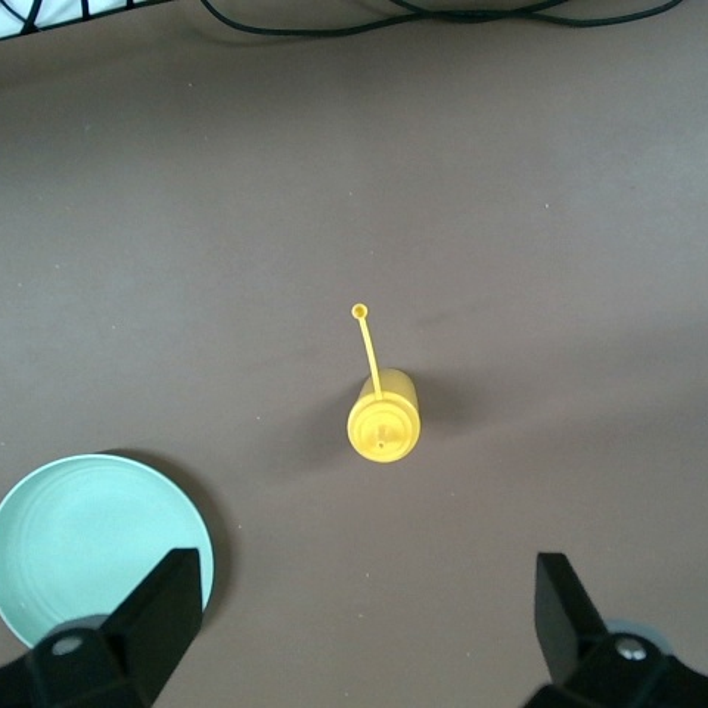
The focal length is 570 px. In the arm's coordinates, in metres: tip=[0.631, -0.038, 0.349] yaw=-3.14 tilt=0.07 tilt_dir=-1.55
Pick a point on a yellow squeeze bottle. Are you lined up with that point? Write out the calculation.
Yellow squeeze bottle: pixel (385, 413)
Where the gripper would land: (391, 434)
Error right in the picture ≈ -0.004 m
Error up in the picture ≈ 0.013 m
Picture right, in the arm's axes = (cos(yaw), sin(yaw)) = (cos(-3.14), sin(-3.14)) = (-1.000, -0.002)
Picture up, in the arm's axes = (-sin(yaw), cos(yaw)) = (0.002, -1.000)
Move = error right × picture right + error up × picture up = -0.004 × (-1.000, -0.002) + 0.013 × (0.002, -1.000) = (0.004, -0.013) m
Target = tip + move = (0.631, -0.038) + (0.004, -0.013) = (0.635, -0.051) m
Distance to move = √(0.004² + (-0.013)²) = 0.014 m
Lined up (within 0.02 m)? 0.014 < 0.02, so yes
